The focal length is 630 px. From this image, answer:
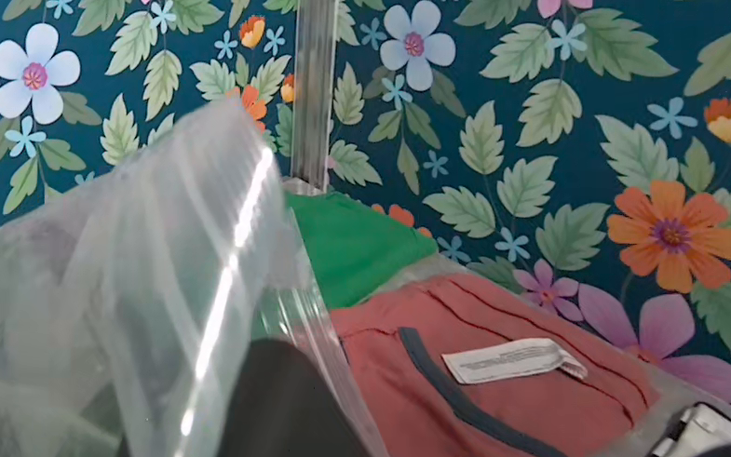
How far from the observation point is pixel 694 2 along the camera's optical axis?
1.728ft

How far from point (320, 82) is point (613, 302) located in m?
0.34

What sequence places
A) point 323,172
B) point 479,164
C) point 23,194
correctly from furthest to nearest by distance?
1. point 323,172
2. point 479,164
3. point 23,194

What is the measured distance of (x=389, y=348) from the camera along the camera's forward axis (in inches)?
19.65

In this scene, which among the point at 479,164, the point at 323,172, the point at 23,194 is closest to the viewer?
the point at 23,194

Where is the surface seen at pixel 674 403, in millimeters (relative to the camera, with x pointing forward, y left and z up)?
(554, -202, -107)

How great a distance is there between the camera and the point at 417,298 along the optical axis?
570mm

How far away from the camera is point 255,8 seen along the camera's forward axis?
64.6 centimetres

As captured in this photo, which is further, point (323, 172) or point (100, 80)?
point (323, 172)

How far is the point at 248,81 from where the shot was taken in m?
0.68

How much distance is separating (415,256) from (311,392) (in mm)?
477

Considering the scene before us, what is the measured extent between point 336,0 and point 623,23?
0.28 metres

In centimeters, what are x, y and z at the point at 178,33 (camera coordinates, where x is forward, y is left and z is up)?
(58.3, 18.2, 18.0)

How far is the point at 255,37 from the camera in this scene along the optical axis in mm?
661

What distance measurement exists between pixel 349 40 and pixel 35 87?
0.35 meters

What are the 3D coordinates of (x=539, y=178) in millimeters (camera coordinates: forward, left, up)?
(648, -149, 48)

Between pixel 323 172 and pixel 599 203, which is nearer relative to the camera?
pixel 599 203

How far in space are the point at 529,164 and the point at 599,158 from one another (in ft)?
0.19

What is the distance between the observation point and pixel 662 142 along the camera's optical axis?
580 mm

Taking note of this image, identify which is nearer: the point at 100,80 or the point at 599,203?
the point at 100,80

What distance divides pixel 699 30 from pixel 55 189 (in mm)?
535

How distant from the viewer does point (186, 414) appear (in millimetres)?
90

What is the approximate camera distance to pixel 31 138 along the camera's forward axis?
0.51m
